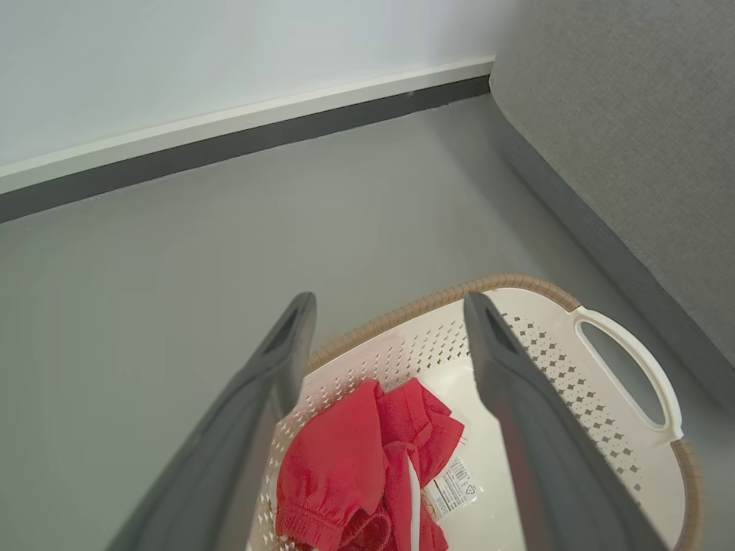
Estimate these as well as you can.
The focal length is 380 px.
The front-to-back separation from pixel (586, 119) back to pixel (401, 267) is 120 millimetres.
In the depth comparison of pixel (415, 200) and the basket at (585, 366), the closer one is the basket at (585, 366).
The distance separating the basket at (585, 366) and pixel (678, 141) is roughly 210 millimetres.
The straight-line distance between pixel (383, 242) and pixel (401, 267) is 45 millimetres.
